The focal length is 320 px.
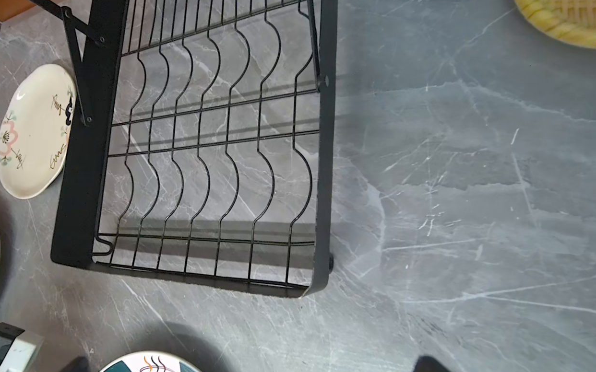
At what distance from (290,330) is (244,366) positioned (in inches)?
2.29

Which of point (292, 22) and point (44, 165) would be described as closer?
point (292, 22)

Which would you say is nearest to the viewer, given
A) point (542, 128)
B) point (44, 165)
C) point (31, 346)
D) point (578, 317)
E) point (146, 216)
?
point (578, 317)

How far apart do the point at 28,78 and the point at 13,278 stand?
30.0 cm

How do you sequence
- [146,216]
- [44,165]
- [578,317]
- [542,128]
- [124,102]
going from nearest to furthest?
[578,317]
[542,128]
[146,216]
[124,102]
[44,165]

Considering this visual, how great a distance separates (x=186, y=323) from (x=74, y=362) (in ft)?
0.89

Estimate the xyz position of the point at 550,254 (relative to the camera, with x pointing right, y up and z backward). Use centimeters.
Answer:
(16.8, -4.4, -24.6)

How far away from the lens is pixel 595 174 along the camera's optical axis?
0.810 feet

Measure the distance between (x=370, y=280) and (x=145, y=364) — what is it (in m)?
0.26

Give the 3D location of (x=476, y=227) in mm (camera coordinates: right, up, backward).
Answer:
(130, -30, -261)

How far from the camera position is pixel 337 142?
0.31 metres

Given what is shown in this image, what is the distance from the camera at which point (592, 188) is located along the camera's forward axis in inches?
9.68

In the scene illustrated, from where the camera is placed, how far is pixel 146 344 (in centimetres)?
33.8

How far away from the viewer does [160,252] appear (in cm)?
35.1

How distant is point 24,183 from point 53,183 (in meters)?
0.06

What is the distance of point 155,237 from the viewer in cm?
33.1

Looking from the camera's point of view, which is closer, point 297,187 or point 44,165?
point 297,187

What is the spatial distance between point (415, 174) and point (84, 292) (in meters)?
0.41

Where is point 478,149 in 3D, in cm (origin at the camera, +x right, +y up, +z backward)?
(13.4, 2.5, -27.0)

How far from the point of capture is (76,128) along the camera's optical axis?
33.6 cm

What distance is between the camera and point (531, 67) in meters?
0.27

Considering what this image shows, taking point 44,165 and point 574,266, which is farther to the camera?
point 44,165

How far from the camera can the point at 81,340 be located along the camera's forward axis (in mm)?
369
